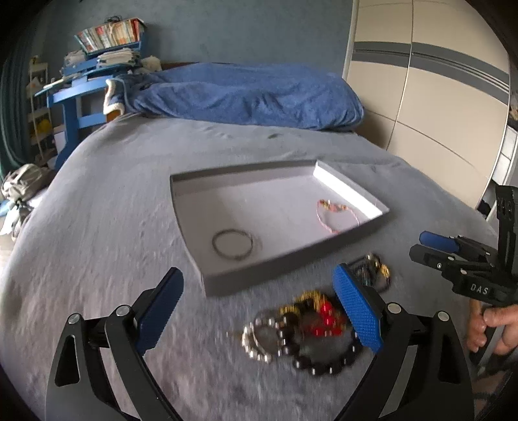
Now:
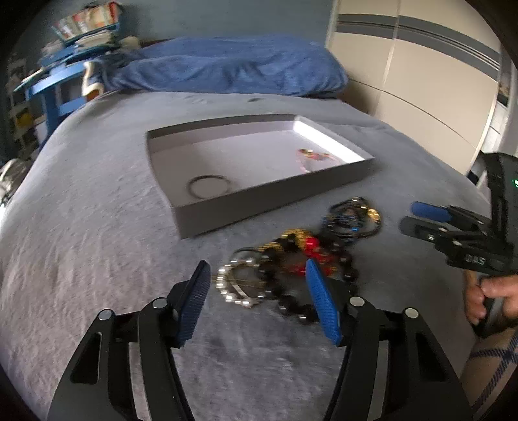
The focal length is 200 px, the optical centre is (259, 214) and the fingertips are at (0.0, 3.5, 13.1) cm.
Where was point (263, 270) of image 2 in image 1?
[282, 333]
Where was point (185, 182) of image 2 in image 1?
[209, 236]
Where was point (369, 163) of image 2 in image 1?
[385, 215]
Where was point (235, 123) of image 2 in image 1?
[257, 169]
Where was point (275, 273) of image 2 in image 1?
[292, 335]
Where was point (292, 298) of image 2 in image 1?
[305, 355]
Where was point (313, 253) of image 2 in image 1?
[327, 316]
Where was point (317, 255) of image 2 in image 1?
[330, 318]
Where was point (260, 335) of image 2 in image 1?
[276, 384]
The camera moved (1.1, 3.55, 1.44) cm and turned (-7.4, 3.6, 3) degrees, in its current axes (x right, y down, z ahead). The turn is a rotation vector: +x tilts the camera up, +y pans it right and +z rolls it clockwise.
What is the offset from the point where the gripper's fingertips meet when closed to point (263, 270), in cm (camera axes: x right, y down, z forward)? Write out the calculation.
Match in image 1: (282, 333)
Lens distortion: too large to triangulate
Depth ≈ 13.5 cm
Right of the camera = (x - centre x) · depth / focal length = (263 - 259) · 13.5 / 200 = 0.3 cm
Down from the camera = (y - centre y) · depth / focal length = (270 - 214) · 13.5 / 200 = 3.8 cm
Offset = (right, down, depth) - fingertips = (0.3, 3.8, 13.5) - (0.0, 3.5, 13.1) = (0.3, 0.3, 0.4) cm
Is that point where the fingertips would close? yes
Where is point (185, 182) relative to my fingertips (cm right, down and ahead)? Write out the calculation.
Match in image 1: (209, 236)
Lens distortion: too large to triangulate
Depth ≈ 21.5 cm
Right of the camera ≈ -8.4 cm
Down from the camera ≈ -3.6 cm
Offset = (right, down, depth) - fingertips = (-8.4, -3.6, 21.5) - (0.0, 3.5, 13.1) = (-8.4, -7.1, 8.4) cm
Is that point where the fingertips would close? no
